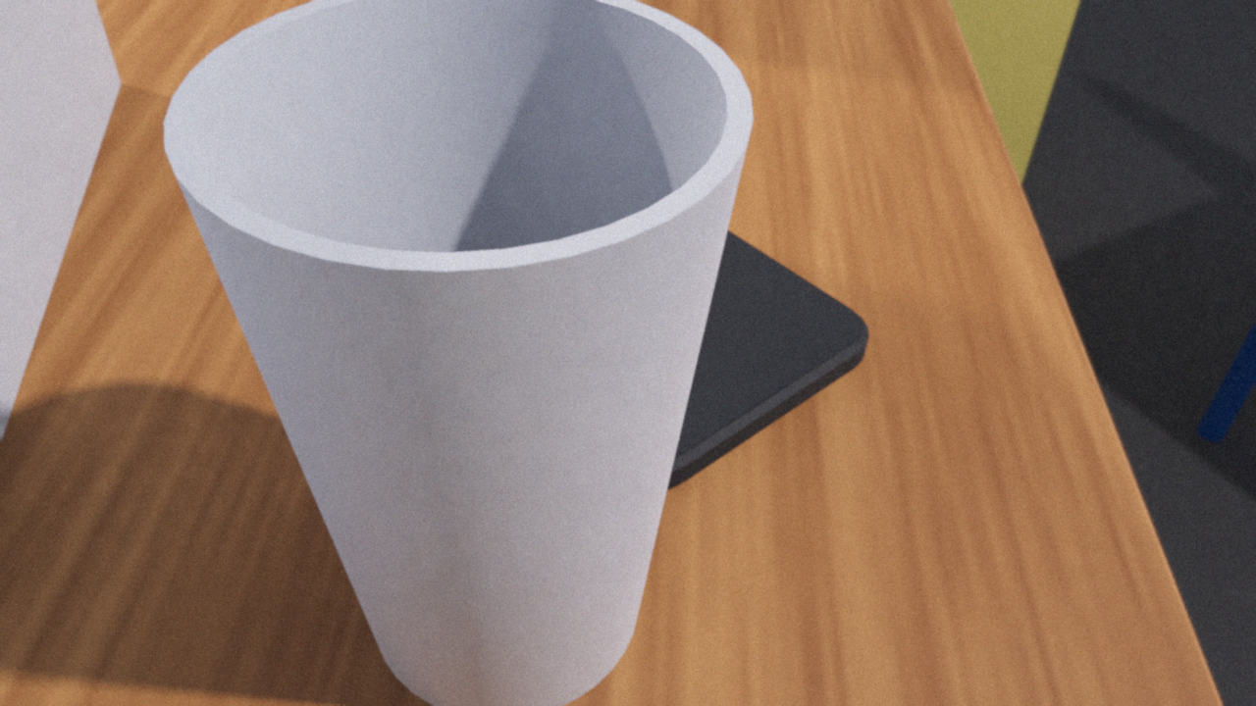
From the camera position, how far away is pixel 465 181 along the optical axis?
0.561 ft

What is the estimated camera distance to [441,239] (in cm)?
17.6

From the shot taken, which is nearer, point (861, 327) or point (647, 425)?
point (647, 425)

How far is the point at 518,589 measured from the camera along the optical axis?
0.150 meters

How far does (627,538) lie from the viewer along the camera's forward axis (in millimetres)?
157

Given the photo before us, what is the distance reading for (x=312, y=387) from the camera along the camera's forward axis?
12.4cm

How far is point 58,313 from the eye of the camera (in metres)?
0.255

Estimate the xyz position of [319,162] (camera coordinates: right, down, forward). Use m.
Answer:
(-0.044, -0.027, 0.155)

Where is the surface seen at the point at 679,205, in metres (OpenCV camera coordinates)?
(0.005, -0.016, 0.114)

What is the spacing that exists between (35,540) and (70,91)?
0.455 feet

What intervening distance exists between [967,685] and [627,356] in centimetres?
10.4

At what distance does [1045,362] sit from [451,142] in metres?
0.154

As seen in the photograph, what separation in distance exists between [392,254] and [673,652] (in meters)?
0.110

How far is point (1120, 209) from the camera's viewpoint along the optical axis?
155.7 cm

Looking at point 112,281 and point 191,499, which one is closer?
point 191,499

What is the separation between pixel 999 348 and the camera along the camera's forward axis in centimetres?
25.4

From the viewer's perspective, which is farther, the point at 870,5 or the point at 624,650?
the point at 870,5
